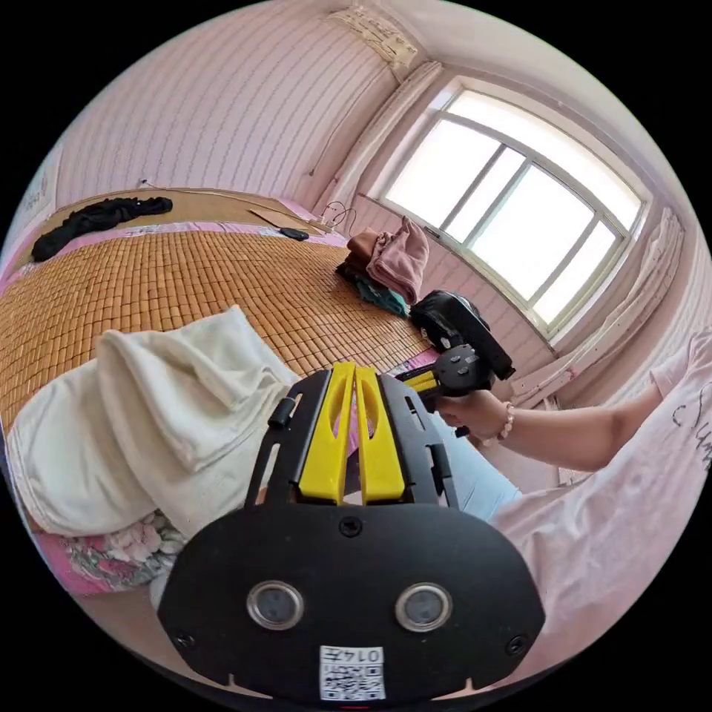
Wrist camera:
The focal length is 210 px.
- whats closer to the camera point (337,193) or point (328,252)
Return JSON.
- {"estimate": "point (328,252)"}
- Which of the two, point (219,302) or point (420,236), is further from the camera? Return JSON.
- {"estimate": "point (420,236)"}
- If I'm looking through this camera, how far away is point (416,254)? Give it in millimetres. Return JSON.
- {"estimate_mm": 990}
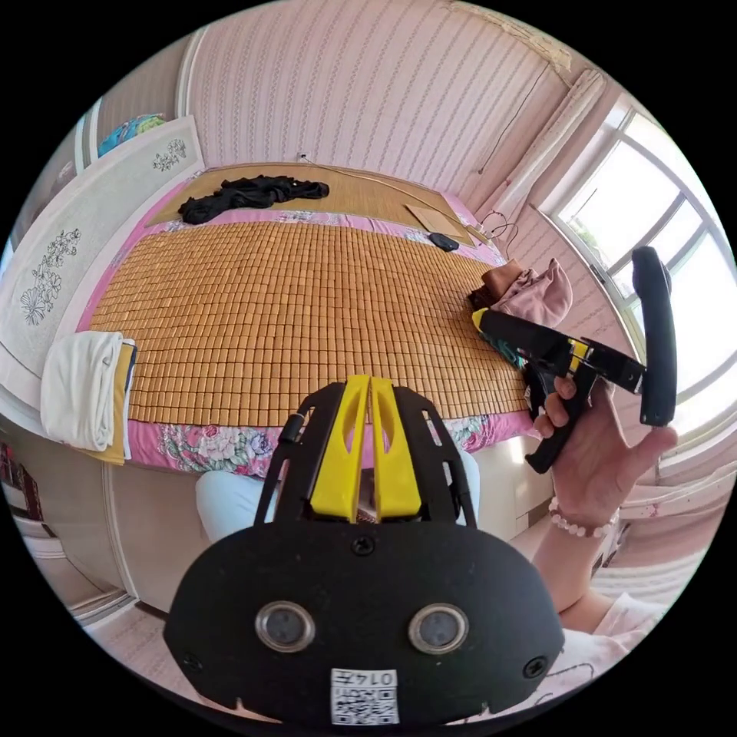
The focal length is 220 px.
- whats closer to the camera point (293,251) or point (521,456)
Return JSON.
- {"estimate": "point (293,251)"}
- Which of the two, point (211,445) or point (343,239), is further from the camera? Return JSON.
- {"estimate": "point (343,239)"}
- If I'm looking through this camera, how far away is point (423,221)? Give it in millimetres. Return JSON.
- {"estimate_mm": 1285}
